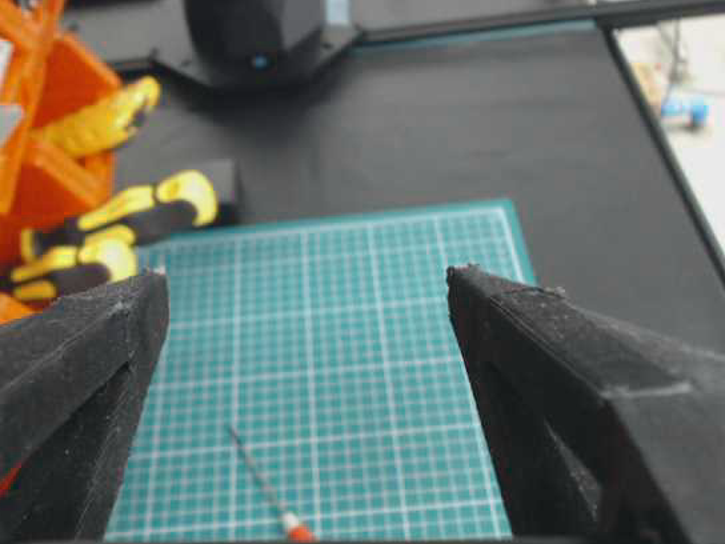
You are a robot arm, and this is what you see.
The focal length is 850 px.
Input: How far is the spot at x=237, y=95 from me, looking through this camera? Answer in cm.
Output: 81.2 centimetres or so.
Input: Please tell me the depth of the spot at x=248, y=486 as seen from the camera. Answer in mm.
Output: The camera is 504 millimetres from the spot at x=248, y=486.
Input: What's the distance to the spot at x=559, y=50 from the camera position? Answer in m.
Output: Around 0.845 metres.
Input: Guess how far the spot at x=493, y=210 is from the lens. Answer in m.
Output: It's about 0.669 metres away.
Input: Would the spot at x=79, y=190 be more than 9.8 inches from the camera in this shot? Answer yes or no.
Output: yes
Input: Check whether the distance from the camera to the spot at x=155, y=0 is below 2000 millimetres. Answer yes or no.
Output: yes
